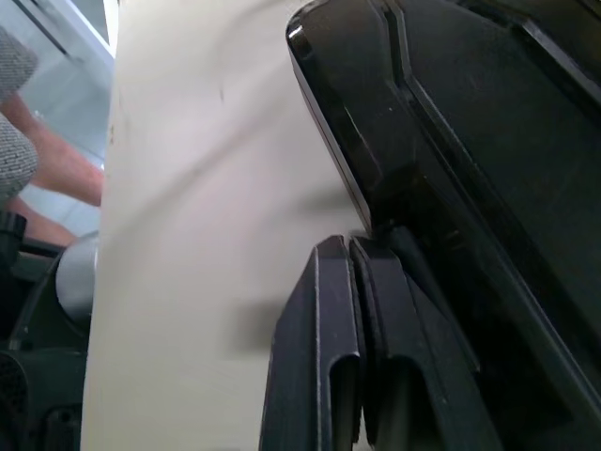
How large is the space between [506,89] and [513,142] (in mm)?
15

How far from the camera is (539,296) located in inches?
2.64

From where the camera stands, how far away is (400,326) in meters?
0.063

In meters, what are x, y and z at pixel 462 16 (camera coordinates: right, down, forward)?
(0.043, -0.055, 0.095)

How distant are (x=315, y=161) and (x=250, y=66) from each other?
5.8 centimetres

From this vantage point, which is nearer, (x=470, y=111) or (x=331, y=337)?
(x=331, y=337)

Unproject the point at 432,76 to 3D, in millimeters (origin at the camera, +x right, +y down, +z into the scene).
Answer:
(33, -37, 90)

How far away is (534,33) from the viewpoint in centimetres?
8.9

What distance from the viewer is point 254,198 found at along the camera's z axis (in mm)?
119

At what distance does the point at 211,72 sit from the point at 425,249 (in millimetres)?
119

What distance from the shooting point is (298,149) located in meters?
0.123

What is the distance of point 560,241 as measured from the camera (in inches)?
2.80

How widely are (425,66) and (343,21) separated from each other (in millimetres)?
31

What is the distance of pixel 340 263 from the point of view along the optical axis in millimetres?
77

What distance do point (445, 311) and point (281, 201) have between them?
6.0 centimetres

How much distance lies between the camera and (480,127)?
3.26 inches

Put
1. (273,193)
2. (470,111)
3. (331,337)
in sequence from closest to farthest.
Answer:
(331,337), (470,111), (273,193)

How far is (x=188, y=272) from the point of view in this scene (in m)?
0.114

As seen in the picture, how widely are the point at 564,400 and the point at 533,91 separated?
66mm

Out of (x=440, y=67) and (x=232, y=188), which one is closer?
(x=440, y=67)

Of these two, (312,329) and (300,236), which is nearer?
(312,329)

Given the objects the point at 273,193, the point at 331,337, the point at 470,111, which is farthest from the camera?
the point at 273,193

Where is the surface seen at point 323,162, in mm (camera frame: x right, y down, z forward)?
(9, -21, 120)
